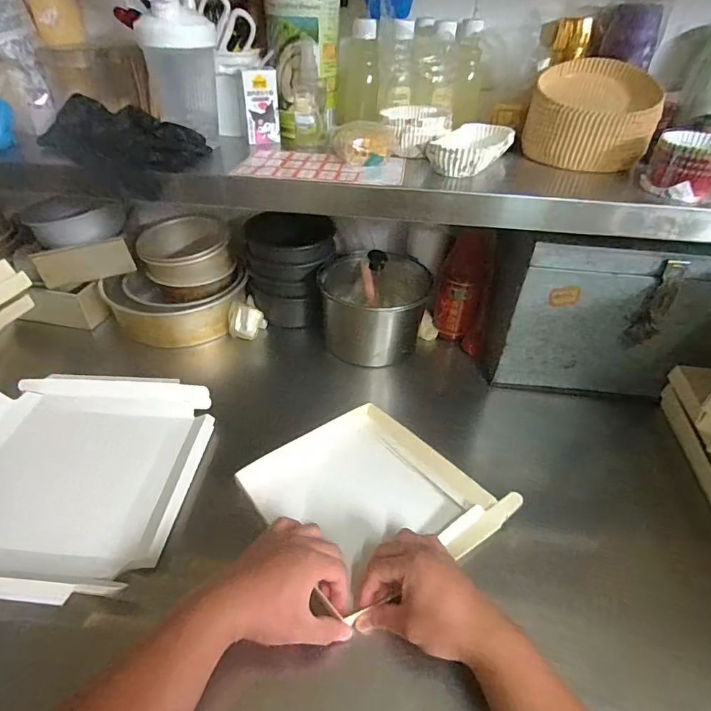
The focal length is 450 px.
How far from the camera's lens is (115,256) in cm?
79.2

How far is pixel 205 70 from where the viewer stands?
0.59m

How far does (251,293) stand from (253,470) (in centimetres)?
38.5

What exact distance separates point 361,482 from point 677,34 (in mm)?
743

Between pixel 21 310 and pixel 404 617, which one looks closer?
pixel 404 617

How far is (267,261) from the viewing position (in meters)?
0.82

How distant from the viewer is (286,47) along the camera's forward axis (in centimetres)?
61.3

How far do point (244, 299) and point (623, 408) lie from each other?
0.66 m

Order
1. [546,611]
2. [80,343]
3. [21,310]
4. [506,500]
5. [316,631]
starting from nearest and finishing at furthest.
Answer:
1. [316,631]
2. [546,611]
3. [506,500]
4. [21,310]
5. [80,343]

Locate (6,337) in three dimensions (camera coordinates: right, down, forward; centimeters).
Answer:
(-59.3, -2.9, 74.6)

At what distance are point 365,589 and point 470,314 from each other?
20.08 inches

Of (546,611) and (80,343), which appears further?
(80,343)

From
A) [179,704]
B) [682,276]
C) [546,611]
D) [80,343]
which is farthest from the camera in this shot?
[80,343]

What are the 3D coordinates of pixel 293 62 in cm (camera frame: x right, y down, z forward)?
(-8.5, -39.1, 62.0)

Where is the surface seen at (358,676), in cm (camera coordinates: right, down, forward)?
(0.2, 30.5, 41.8)

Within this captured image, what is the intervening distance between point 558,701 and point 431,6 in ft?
2.71

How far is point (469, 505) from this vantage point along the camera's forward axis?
546 mm

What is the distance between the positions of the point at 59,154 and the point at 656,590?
88.6 centimetres

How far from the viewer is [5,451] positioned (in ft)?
1.89

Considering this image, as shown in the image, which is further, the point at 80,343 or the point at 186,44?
the point at 80,343

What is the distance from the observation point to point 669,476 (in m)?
0.63

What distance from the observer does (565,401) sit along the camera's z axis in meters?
0.72

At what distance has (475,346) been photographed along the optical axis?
81.2cm
